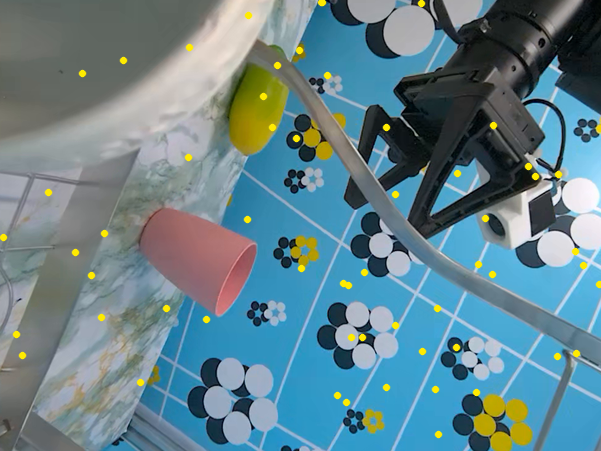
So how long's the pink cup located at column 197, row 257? Roughly 4.8 inches at its longest.
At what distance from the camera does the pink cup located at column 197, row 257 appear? I'd estimate 15.8 inches.
